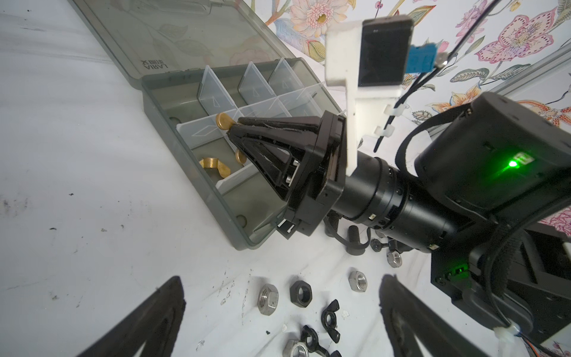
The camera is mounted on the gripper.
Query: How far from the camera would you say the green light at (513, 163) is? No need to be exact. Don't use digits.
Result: eleven centimetres
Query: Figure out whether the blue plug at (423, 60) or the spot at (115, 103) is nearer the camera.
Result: the blue plug at (423, 60)
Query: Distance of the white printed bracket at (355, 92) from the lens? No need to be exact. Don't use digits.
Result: twelve centimetres
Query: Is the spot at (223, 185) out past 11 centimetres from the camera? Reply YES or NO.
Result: YES
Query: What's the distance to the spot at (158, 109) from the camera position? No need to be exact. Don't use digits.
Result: twenty centimetres
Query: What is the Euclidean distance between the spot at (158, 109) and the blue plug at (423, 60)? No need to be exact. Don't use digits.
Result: twenty-two centimetres
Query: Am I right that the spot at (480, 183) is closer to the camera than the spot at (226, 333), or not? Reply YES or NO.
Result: YES
